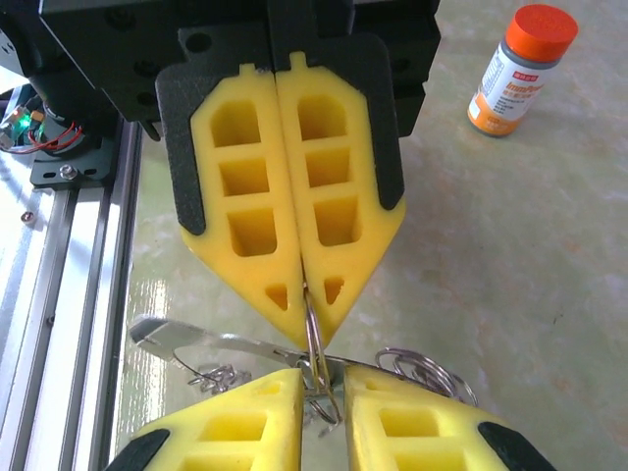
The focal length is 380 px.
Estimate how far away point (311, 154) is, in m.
0.084
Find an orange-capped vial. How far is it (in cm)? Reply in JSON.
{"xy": [542, 31], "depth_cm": 30.3}
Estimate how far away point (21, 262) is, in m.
0.306
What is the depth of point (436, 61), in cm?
45.0
